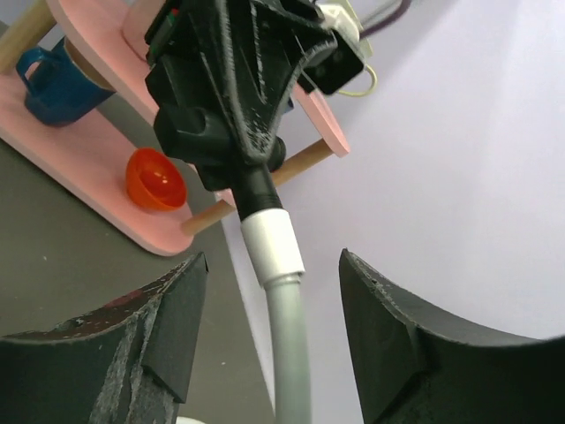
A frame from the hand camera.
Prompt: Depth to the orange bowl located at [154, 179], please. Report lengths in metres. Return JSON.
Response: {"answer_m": 0.581}

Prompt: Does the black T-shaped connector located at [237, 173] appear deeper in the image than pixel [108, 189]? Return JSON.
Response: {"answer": false}

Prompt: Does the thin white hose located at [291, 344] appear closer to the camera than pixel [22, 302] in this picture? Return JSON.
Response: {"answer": true}

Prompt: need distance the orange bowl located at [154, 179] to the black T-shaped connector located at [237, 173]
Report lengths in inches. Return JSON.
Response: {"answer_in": 18.2}

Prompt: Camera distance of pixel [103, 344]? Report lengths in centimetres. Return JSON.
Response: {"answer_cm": 6.7}

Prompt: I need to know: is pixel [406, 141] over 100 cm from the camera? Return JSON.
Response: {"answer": false}

